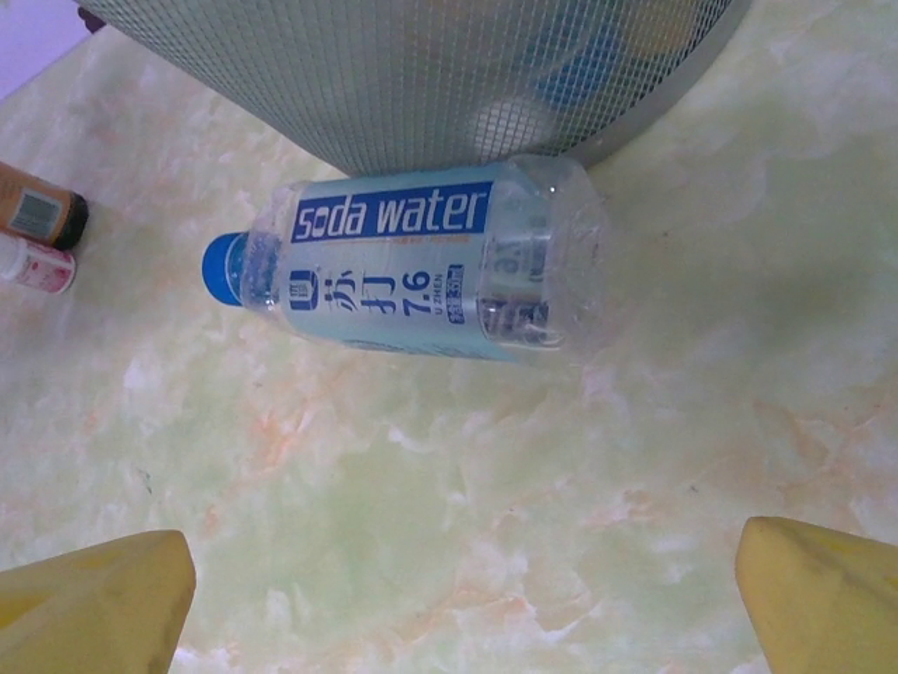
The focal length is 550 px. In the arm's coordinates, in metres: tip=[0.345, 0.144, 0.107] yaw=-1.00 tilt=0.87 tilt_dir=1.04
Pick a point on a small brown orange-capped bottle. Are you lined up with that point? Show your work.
Small brown orange-capped bottle: pixel (45, 214)
Where the gripper would land, going straight down: (605, 533)
Error right in the image ≈ -0.328 m
Error up in the image ≈ 0.195 m
Image right, in the arm's axes = (cos(yaw), sin(yaw)) = (cos(-1.00), sin(-1.00)) = (0.540, -0.841)
Image up, in the arm's axes = (-sin(yaw), cos(yaw)) = (0.841, 0.540)
Move = error right × image right + error up × image up = -0.328 × (0.540, -0.841) + 0.195 × (0.841, 0.540) = (-0.013, 0.381) m
Goal = tip + move = (0.345, 0.144) + (-0.013, 0.381) = (0.332, 0.525) m
Distance to move = √((-0.013)² + 0.381²) = 0.381 m
Lined up (within 0.02 m)? 0.381 ≥ 0.02, so no
